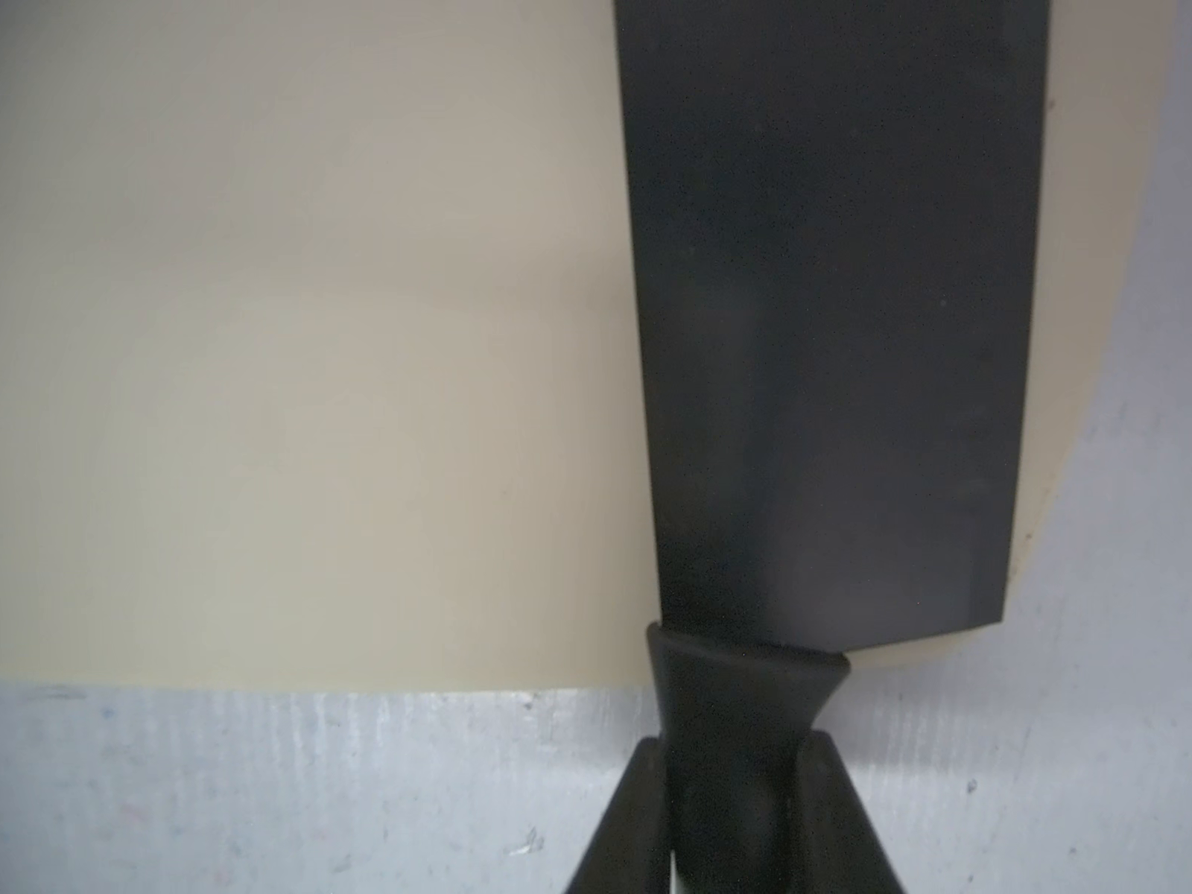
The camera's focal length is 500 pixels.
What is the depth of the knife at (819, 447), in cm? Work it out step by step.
Real size ≈ 7.1 cm
Opposite edges: (648, 447), (1021, 447)
Apparent size = 1021 - 648 = 373 px
Depth = focal length · real size / apparent size = 500 · 7.1 / 373 = 9.5 cm
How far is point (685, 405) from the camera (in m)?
0.09
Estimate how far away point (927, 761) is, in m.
0.10
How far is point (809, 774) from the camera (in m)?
0.08
